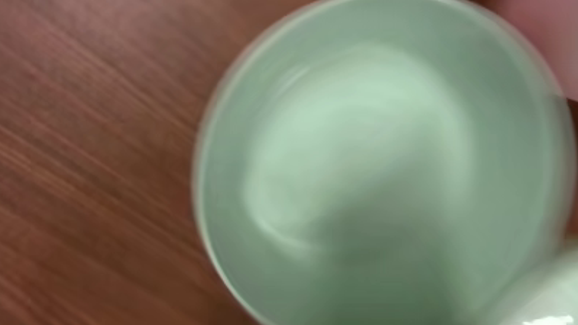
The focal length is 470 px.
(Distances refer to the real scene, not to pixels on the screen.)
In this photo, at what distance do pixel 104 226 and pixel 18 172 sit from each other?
37 millimetres

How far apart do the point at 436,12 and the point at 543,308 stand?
0.152 meters

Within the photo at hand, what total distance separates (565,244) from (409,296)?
0.284 ft

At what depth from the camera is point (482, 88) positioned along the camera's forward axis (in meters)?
0.163

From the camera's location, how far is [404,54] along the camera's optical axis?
182 millimetres

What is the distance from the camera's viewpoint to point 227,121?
0.186 metres

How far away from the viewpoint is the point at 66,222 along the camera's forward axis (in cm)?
19.0

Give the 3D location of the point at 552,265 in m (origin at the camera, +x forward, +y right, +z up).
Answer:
(0.208, 0.122, -0.048)

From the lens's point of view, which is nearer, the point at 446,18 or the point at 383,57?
the point at 446,18

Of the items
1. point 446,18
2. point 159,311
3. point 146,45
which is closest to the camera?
point 446,18

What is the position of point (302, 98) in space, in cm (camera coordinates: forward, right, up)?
(18.6, 0.5, 2.5)

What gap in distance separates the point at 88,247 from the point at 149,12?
0.094 m

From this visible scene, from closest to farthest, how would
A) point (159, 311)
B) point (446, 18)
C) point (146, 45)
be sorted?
point (446, 18) < point (146, 45) < point (159, 311)

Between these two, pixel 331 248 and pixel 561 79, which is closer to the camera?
pixel 561 79

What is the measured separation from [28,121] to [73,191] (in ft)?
0.099

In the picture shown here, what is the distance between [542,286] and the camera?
0.210 meters

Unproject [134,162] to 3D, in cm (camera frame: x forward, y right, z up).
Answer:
(18.7, -6.0, 0.0)

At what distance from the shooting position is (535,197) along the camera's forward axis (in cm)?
15.3

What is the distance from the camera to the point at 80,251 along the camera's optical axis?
0.193 metres

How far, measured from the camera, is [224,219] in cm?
18.5

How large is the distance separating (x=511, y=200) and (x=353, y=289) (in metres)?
0.071

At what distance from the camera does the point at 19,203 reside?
0.614 ft

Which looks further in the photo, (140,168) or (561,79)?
(140,168)
